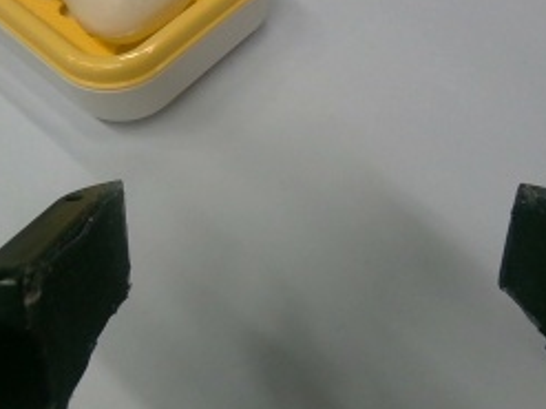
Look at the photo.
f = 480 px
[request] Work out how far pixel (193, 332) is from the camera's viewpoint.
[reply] Depth: 15.6 centimetres.
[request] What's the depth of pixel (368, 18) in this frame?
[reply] 22.0 centimetres.
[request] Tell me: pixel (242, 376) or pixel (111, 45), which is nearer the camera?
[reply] Pixel (242, 376) is nearer.
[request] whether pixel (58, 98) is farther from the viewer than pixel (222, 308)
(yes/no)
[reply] yes
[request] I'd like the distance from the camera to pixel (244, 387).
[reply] I'd say 15.0 centimetres.
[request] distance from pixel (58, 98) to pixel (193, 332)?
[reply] It's about 11.0 centimetres.
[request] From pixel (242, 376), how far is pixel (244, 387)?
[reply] Straight line: 0.3 centimetres.
